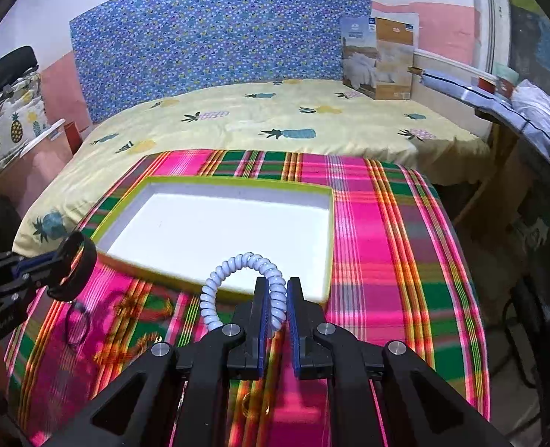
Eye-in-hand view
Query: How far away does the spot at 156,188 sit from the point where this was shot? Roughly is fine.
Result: 0.32 meters
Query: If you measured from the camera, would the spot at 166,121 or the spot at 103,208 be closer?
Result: the spot at 103,208
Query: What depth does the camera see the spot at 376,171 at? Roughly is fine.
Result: 0.35 meters
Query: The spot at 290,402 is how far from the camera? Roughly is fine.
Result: 0.14 meters
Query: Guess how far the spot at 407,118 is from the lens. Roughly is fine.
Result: 0.86 meters
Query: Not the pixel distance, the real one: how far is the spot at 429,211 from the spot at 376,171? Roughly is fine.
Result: 0.11 meters
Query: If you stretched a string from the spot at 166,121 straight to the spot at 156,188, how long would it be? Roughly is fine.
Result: 0.71 meters
